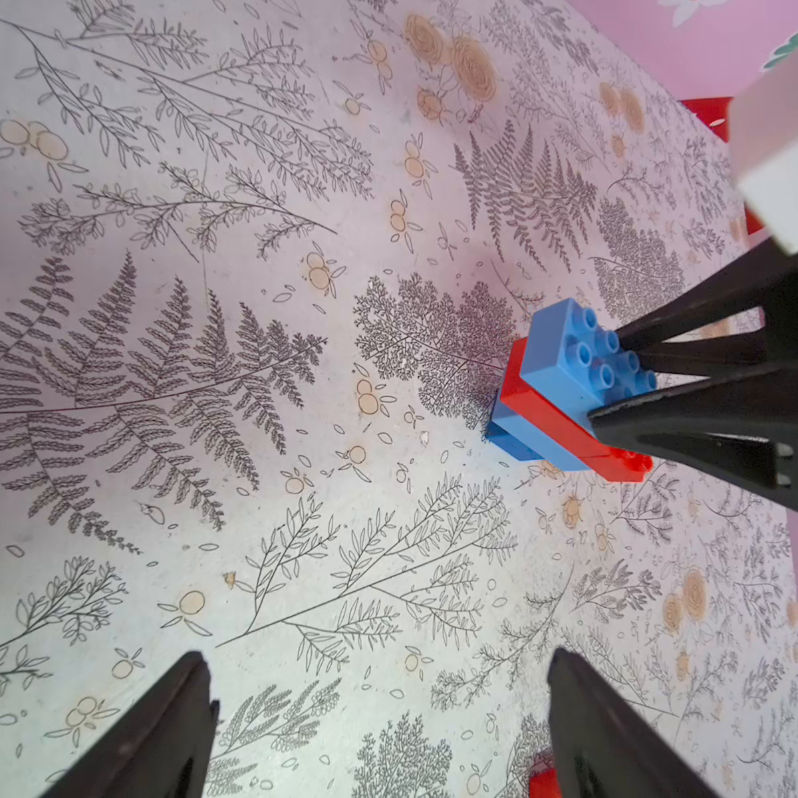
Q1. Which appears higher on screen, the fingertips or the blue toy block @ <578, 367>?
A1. the blue toy block @ <578, 367>

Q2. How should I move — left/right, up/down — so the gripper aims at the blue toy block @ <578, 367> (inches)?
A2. 3in to the right and 1in up

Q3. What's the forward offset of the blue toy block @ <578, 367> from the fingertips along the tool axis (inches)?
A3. 4in

